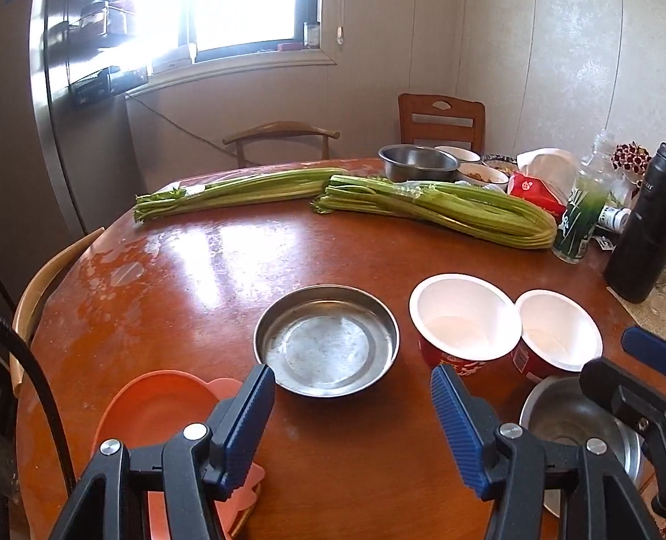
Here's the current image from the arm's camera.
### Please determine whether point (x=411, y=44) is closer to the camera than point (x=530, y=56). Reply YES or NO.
NO

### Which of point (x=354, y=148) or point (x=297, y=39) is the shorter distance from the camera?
point (x=297, y=39)

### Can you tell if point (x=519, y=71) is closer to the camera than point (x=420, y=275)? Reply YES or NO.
NO

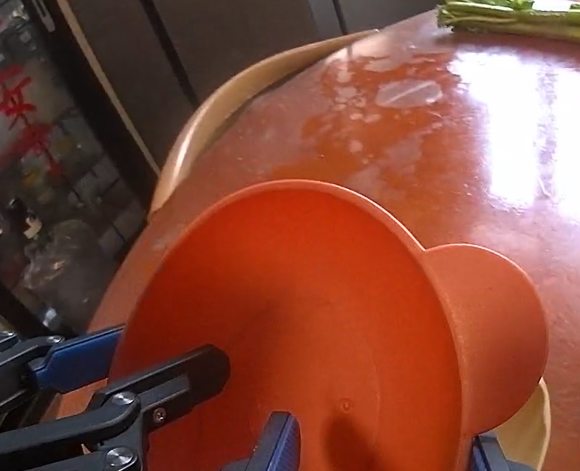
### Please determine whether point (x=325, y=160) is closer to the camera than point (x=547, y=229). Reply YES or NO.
NO

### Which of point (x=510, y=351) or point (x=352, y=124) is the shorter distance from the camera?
point (x=510, y=351)

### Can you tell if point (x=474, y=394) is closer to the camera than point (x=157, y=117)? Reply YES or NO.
YES

